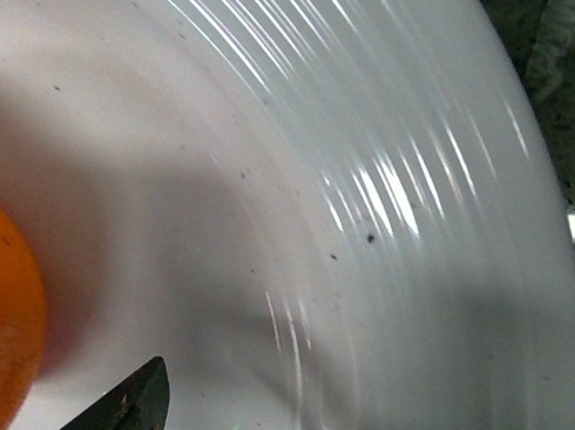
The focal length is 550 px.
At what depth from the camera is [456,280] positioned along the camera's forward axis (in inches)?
2.99

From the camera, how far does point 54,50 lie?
0.10m

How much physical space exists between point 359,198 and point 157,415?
0.165 feet

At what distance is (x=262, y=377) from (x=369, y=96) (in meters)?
0.06

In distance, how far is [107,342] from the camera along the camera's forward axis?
11.7 cm

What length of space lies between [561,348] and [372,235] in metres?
0.03

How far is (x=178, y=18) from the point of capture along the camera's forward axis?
0.270 ft

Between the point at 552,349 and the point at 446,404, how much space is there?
0.059 feet

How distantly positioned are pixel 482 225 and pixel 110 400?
61 mm

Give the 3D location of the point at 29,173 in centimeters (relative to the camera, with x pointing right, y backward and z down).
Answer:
(-5.0, -11.2, -0.8)

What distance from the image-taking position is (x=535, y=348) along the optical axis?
2.84 inches

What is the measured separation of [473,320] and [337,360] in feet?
0.09

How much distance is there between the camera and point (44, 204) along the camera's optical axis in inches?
4.42

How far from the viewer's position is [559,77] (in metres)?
0.08

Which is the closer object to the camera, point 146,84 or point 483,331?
point 483,331

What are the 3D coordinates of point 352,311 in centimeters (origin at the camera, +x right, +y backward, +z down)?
(1.1, -8.8, 1.6)

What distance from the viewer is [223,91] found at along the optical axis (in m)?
0.09

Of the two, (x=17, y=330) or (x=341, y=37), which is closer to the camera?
(x=341, y=37)

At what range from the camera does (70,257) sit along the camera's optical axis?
0.11m

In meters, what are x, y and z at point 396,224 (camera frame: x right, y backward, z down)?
(0.016, -0.078, 0.001)

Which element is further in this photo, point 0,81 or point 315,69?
point 0,81
